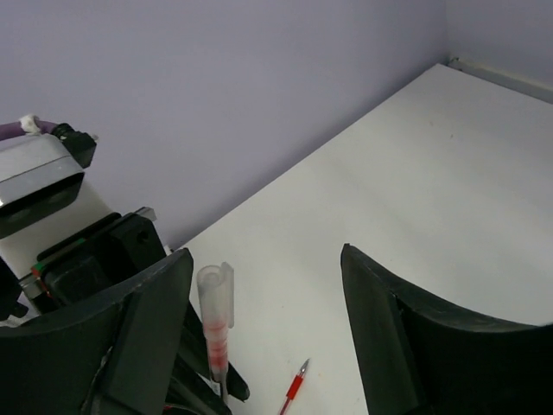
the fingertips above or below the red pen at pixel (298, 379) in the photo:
above
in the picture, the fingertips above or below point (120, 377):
above
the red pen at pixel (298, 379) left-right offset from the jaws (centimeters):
right by 3
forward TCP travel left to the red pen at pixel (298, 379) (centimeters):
3
